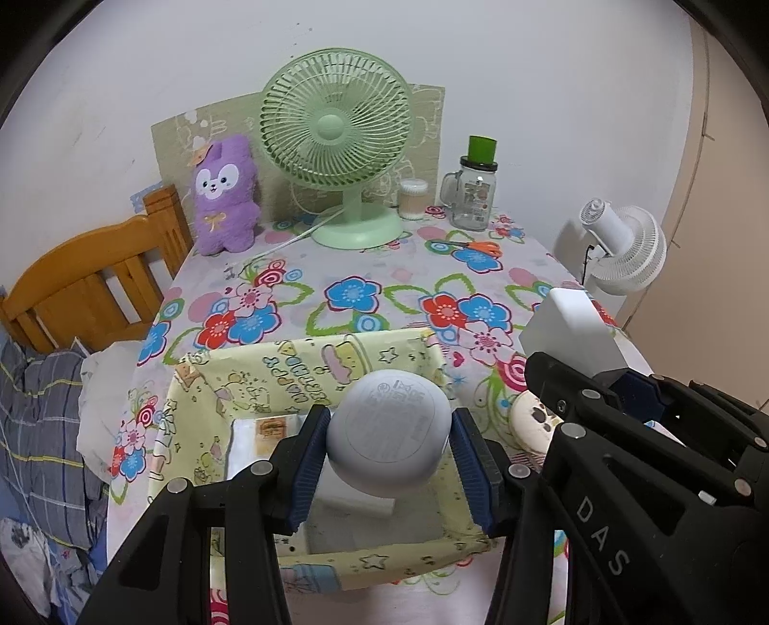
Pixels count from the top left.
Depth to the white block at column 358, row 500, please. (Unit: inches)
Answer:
around 7.1 inches
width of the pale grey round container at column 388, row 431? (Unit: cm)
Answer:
around 4.3 centimetres
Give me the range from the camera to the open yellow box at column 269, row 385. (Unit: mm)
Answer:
around 214 millimetres
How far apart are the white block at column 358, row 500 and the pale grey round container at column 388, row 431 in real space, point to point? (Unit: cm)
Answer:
around 11.3 centimetres
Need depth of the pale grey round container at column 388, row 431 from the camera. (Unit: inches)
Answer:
around 4.0 inches
